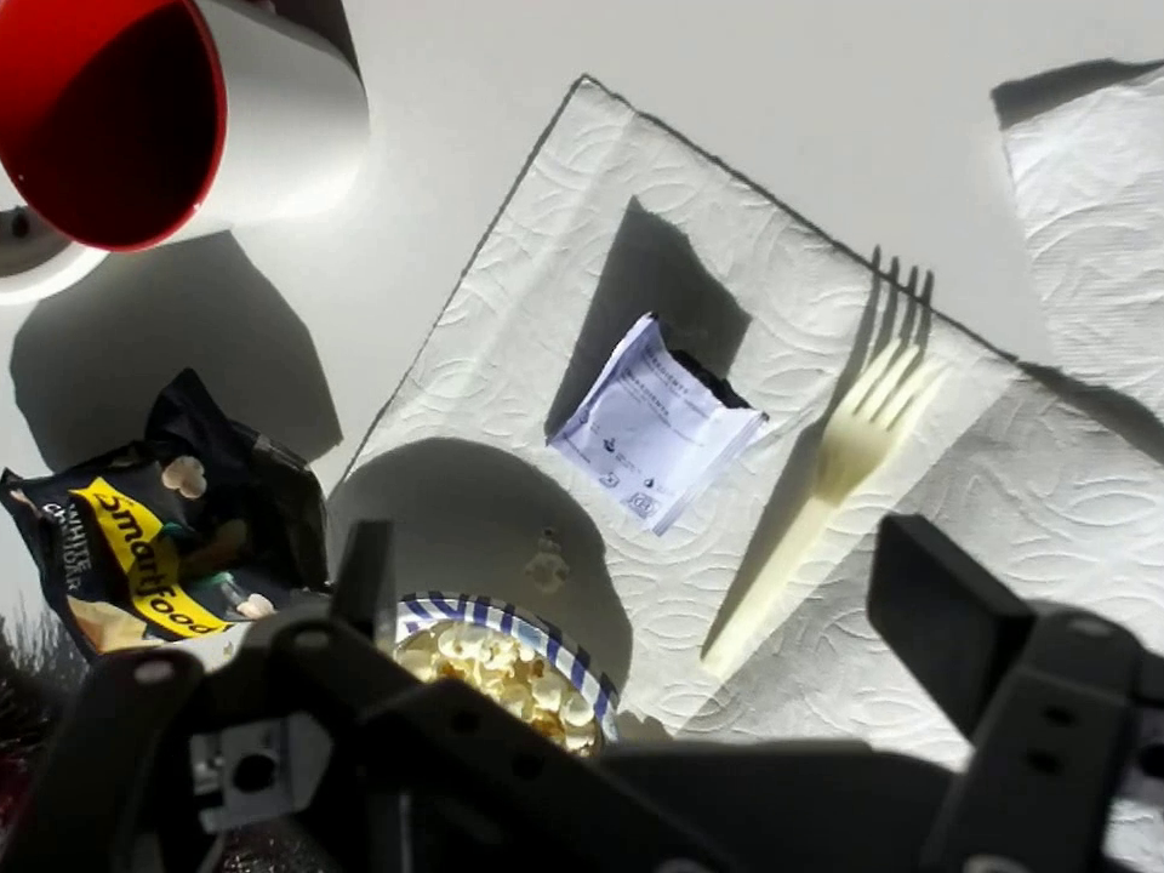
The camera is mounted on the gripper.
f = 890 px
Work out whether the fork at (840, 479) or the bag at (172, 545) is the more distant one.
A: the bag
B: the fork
A
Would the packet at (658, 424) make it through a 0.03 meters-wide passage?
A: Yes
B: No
B
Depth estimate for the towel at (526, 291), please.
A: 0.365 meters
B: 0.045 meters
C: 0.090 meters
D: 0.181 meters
A
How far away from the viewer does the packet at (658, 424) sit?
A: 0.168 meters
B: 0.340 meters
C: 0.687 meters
B
